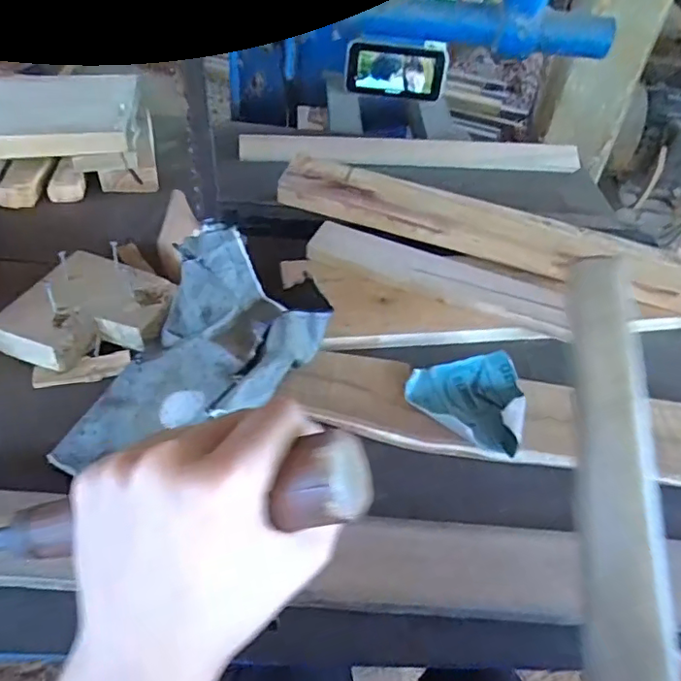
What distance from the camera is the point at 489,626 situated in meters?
0.317

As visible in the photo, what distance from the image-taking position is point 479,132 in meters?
2.558

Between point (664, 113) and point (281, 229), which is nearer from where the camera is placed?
point (281, 229)

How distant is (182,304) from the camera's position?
1.417ft

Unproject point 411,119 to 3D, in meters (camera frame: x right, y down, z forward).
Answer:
(0.113, -0.350, 0.892)

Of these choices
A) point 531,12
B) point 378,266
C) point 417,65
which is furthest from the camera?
point 417,65

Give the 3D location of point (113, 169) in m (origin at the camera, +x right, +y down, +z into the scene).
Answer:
(-0.235, -0.177, 0.581)

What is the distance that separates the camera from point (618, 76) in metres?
1.144

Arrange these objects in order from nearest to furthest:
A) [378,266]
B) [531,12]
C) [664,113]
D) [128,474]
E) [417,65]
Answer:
[128,474] < [531,12] < [378,266] < [417,65] < [664,113]

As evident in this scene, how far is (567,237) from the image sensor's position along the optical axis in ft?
1.798

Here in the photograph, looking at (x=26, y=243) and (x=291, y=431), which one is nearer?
(x=291, y=431)

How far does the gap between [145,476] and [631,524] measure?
20.9 cm

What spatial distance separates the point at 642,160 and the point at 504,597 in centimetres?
142.0

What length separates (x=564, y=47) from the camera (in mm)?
384

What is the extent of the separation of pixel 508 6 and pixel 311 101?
63.1 centimetres

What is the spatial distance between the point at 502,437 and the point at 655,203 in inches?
53.88

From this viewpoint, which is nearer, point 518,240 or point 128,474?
point 128,474

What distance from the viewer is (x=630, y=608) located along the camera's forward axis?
0.249 metres

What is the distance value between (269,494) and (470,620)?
201 millimetres

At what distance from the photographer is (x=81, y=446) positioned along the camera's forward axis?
1.216ft

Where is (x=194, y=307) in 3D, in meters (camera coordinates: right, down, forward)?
(-0.109, -0.025, 0.419)

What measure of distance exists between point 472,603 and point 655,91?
1417mm

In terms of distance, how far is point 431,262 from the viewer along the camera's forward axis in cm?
52.2
